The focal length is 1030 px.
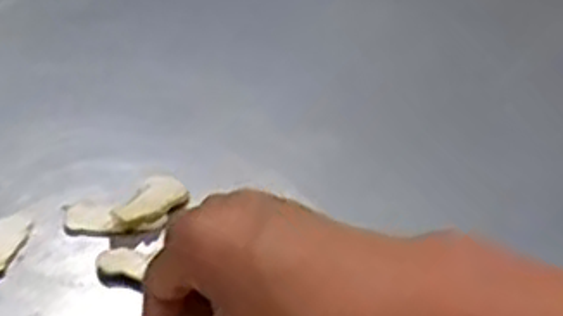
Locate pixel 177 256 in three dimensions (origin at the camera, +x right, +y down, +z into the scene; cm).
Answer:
(-3.9, 3.7, 38.5)

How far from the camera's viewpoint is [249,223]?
14.69 inches

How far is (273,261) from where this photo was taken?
1.180 ft

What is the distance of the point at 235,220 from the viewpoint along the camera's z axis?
37.4 cm

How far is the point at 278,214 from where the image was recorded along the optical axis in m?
0.382

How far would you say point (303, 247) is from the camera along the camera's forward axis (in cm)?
36.6

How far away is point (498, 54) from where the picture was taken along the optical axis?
0.733m

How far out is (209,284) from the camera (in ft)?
1.228

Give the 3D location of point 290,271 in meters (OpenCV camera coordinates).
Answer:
(0.003, 0.040, 0.357)

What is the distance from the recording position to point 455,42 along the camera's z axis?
0.740m

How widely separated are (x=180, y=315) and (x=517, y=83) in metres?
0.376

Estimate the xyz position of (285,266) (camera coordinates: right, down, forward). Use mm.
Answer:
(1, 38, 358)

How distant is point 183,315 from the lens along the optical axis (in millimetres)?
422
